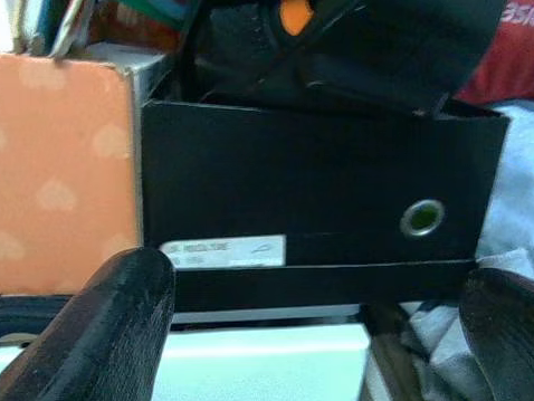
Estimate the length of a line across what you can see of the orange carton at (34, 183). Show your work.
True span ≈ 12.7 cm
Edges: (34, 57), (34, 294)
Span in pixels = 294 − 57 = 237 px
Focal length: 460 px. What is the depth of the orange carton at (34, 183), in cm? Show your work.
Distance = focal length × true span / span in pixels = 460 × 12.7 / 237 = 24.6 cm
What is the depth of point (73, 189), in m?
0.237
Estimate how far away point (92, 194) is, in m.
0.240
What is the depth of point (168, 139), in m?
0.238
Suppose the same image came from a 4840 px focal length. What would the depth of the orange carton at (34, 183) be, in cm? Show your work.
Distance = focal length × true span / span in pixels = 4840 × 12.7 / 237 = 259.4 cm
